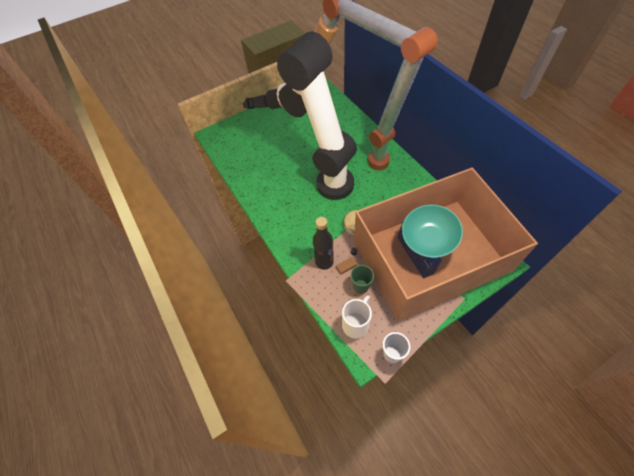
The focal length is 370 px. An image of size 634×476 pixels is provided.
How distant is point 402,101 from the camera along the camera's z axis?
1104 millimetres

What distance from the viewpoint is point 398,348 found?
1.033 metres

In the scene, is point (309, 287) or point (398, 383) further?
point (398, 383)

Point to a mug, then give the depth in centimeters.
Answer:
(357,317), 108.9 centimeters

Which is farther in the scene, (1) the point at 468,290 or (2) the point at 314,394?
(2) the point at 314,394

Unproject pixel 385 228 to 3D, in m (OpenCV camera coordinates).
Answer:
(0.229, -0.033, 1.233)

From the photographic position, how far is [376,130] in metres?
1.259

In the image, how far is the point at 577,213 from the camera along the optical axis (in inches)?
41.82

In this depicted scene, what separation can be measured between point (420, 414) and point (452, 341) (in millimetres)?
413

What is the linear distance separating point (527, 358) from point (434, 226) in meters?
1.247

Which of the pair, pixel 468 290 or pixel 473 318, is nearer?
pixel 468 290

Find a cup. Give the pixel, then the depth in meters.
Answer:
(395,347), 1.037 meters

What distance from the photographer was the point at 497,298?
1.604 metres

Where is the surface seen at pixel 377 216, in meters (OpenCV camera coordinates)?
(0.189, -0.065, 1.152)

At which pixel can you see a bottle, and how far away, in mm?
(322,245), 1056 mm

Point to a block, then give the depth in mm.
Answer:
(346,265), 1168 mm

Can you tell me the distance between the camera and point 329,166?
119.1cm

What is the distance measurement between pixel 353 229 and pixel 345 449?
1135mm

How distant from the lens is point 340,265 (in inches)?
46.01

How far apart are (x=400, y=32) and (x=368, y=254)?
1.977ft

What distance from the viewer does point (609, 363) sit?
1.772 meters
